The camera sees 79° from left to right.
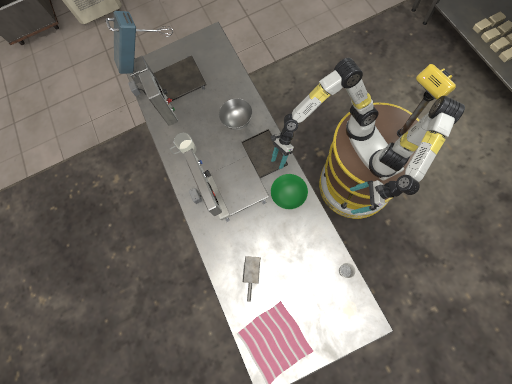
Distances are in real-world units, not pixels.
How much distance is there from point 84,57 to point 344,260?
3.562 metres

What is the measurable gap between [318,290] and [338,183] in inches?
35.40

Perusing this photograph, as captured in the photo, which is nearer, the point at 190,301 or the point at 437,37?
the point at 190,301

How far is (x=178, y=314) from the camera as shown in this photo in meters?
2.594

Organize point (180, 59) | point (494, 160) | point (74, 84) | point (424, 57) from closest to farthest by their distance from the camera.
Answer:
point (180, 59) < point (494, 160) < point (424, 57) < point (74, 84)

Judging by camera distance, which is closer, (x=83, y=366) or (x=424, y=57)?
(x=83, y=366)

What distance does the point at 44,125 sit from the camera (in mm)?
3286

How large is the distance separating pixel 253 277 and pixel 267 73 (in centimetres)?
222.9

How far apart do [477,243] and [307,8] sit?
2.865 meters

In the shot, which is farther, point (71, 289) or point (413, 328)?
point (71, 289)

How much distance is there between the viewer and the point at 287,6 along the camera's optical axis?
3.422 meters

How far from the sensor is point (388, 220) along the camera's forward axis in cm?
264.5

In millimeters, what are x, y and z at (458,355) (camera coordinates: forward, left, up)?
(2309, -1514, -1222)

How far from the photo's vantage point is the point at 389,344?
237.5cm

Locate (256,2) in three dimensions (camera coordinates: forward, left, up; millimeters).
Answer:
(3482, -6, 2136)

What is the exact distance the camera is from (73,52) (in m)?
3.539

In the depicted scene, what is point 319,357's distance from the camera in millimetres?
1634

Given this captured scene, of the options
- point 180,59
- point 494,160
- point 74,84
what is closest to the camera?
point 180,59

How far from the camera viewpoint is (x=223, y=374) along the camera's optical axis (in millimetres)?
2430

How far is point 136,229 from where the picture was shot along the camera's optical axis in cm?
284.8

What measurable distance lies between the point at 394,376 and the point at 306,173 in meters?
1.735

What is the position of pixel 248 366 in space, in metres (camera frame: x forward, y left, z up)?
(1.656, 0.040, -0.935)

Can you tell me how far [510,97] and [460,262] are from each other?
164.5 cm
